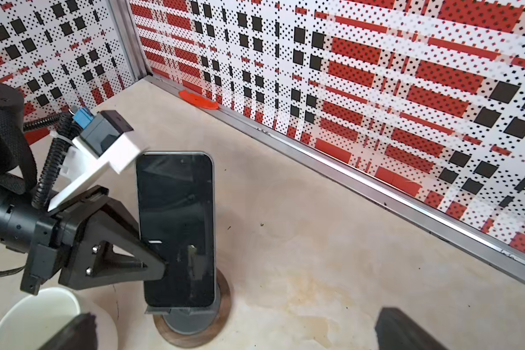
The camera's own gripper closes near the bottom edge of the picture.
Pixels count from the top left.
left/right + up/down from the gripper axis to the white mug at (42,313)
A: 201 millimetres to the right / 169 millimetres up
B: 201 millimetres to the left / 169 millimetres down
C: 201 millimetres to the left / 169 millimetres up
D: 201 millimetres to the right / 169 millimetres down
B
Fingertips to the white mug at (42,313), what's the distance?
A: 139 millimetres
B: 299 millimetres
B
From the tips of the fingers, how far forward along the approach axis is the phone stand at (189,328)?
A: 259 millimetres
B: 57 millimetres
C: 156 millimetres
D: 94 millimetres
C
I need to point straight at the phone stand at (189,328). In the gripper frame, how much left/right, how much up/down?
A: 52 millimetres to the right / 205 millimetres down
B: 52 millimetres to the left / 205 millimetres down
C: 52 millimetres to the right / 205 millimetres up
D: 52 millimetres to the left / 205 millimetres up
B
